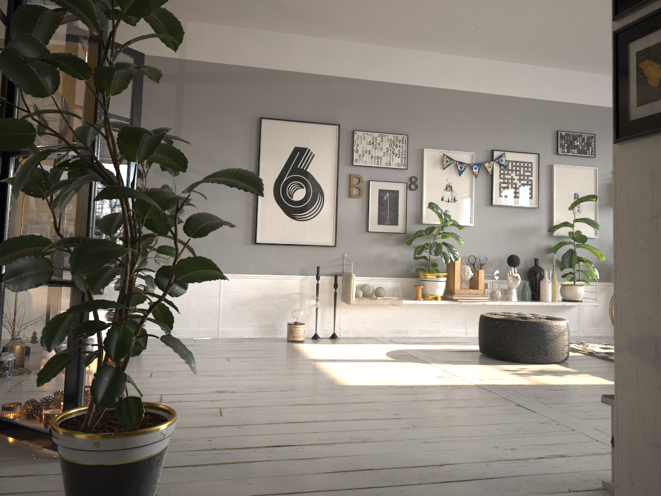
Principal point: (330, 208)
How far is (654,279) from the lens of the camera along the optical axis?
5.30ft

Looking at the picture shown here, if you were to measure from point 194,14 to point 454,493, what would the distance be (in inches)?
185

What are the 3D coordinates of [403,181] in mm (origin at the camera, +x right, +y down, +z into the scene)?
(761, -289, 5932)

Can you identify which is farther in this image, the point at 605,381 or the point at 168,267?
the point at 605,381

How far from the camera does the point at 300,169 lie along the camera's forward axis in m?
5.64

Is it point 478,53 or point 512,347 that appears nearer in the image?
point 512,347

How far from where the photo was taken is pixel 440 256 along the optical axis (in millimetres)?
5979

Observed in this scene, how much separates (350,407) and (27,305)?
1.65 meters

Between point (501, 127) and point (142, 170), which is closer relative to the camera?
point (142, 170)

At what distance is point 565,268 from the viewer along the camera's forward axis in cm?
622

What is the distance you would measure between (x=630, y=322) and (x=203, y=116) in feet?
14.7

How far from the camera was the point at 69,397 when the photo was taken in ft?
7.21

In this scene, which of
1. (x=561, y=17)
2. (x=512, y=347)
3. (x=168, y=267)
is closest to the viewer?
(x=168, y=267)

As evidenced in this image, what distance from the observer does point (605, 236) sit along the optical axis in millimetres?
6510

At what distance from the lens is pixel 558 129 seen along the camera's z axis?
6450 millimetres

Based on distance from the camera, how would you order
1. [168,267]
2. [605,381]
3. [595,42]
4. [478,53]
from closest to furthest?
[168,267]
[605,381]
[595,42]
[478,53]

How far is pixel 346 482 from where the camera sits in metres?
2.04

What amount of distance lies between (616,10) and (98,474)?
2.07 m

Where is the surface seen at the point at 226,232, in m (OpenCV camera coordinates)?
(-0.99, 0.23, 5.44)

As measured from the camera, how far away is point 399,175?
5924 mm

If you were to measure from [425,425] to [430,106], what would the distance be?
3.98 metres

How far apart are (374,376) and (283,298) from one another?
1512 millimetres

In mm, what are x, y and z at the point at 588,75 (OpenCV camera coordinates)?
(2982, -1546, 6605)
